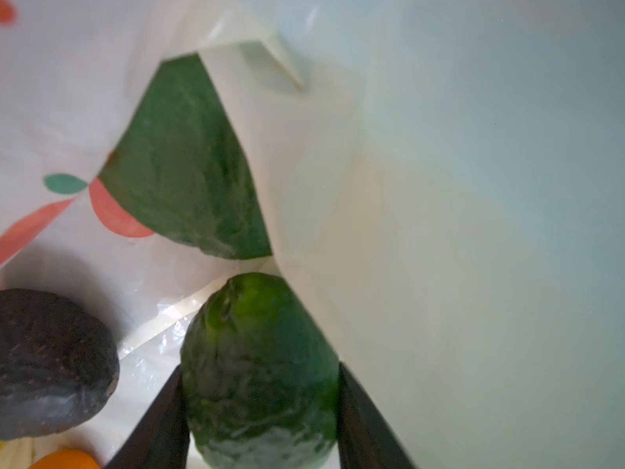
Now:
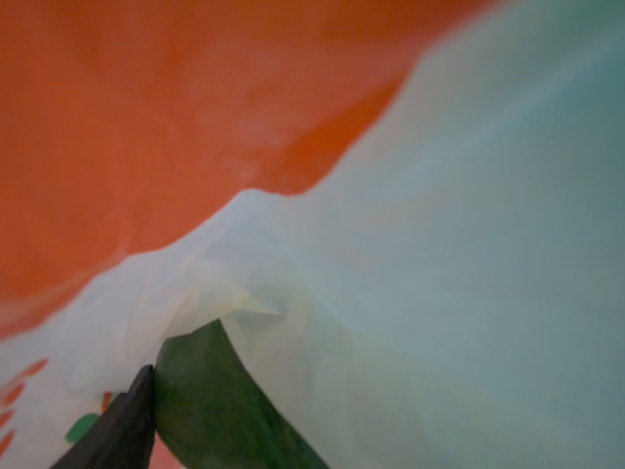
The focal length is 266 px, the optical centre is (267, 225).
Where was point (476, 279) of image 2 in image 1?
out of view
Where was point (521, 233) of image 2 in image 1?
out of view
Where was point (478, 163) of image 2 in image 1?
out of view
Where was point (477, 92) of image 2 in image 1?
out of view
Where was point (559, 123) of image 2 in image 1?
out of view
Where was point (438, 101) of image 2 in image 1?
out of view
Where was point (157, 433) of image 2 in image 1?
on the gripper
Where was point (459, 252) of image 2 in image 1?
out of view
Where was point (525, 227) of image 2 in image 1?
out of view
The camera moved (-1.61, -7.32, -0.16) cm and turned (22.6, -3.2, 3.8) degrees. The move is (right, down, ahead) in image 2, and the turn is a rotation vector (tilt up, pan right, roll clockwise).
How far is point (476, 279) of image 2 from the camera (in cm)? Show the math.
In image 1: out of view, so can't triangulate
Depth by eye ~ 12.2 cm
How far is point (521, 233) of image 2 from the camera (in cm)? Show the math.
In image 1: out of view, so can't triangulate
Depth by eye ~ 12.3 cm
